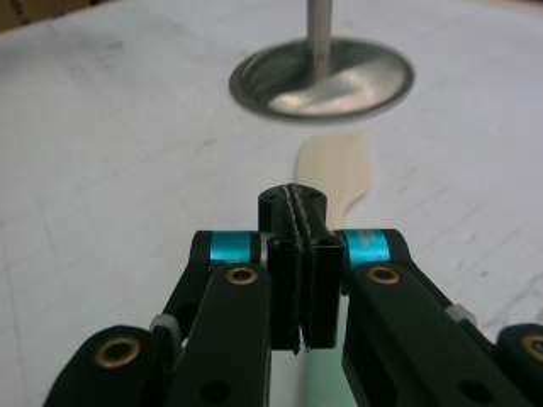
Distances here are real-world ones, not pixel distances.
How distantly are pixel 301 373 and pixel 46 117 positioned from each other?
0.943 ft

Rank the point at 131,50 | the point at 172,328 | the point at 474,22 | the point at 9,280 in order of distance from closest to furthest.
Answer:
1. the point at 172,328
2. the point at 9,280
3. the point at 474,22
4. the point at 131,50

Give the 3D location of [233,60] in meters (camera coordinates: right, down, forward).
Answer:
(-0.036, -0.134, 0.343)

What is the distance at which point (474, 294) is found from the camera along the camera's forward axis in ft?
0.505

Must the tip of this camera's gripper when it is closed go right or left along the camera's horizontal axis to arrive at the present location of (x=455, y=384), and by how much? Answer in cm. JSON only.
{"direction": "right", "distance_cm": 2.0}

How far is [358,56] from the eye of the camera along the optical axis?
0.997 ft

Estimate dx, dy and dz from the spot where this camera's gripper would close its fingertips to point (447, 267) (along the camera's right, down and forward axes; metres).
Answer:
(0.074, 0.021, 0.052)

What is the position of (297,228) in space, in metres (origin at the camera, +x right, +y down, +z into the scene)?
(0.006, 0.005, 0.081)

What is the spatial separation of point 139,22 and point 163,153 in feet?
0.994

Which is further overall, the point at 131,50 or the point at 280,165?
the point at 131,50

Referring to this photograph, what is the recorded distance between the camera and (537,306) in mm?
149

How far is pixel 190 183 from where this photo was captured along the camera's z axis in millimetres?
219

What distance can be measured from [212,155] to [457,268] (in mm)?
152

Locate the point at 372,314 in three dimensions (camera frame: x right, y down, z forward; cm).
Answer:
(1.7, 1.8, 6.2)

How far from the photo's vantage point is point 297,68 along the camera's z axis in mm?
299

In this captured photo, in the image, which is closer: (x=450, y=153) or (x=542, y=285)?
(x=542, y=285)

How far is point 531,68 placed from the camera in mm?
283

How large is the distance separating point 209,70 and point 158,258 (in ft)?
0.691

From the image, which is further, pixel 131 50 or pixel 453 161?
pixel 131 50

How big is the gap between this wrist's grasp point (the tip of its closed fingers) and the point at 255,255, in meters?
0.034

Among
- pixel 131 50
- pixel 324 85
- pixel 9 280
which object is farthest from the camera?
pixel 131 50

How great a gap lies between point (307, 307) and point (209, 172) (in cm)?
16.1

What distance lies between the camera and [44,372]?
0.475ft

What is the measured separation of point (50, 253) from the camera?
0.190 metres

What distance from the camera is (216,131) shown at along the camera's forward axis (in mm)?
257

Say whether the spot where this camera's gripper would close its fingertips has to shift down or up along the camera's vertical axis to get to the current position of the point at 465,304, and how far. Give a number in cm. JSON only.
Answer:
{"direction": "down", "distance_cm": 3.4}

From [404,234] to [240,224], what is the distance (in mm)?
81
